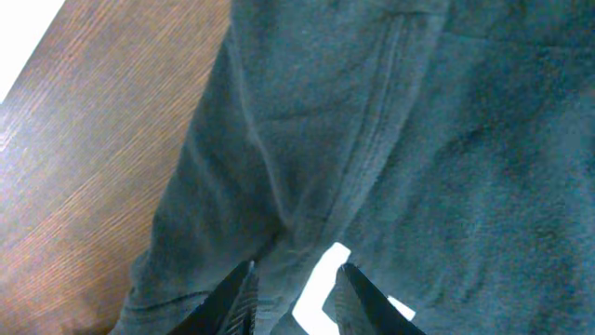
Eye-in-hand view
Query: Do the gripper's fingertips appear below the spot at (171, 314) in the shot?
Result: No.
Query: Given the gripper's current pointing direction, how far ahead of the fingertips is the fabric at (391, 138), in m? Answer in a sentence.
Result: The remaining forward travel before the fingers are even with the fabric at (391, 138) is 0.030 meters.
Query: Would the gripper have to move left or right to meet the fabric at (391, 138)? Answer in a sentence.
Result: To grasp the fabric at (391, 138), the jaws have to slide right.
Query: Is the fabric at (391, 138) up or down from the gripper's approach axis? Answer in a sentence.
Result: For pointing at the fabric at (391, 138), the required vertical shift in the end effector's frame is up.
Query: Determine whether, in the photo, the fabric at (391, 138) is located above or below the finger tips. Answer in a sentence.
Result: The fabric at (391, 138) appears above the finger tips in the photo.
